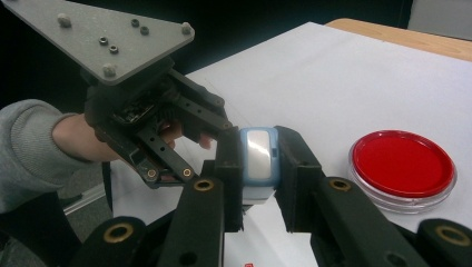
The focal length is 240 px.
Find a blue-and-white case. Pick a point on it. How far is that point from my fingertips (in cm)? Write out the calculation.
Where the fingertips would meet: pixel (254, 147), depth: about 11.2 cm
Blue-and-white case: pixel (258, 161), depth: about 8.9 cm
Ahead = object depth - fingertip depth = 8.9 - 11.2 = -2.3 cm
Right of the fingertips: about 0.0 cm
Down from the fingertips: about 0.4 cm
Distance = sqrt(ahead^2 + right^2 + down^2) = sqrt((-2.3)^2 + 0.0^2 + 0.4^2) = 2.3 cm
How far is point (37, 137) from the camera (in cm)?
20.6
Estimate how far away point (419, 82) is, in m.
0.320
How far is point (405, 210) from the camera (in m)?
0.197
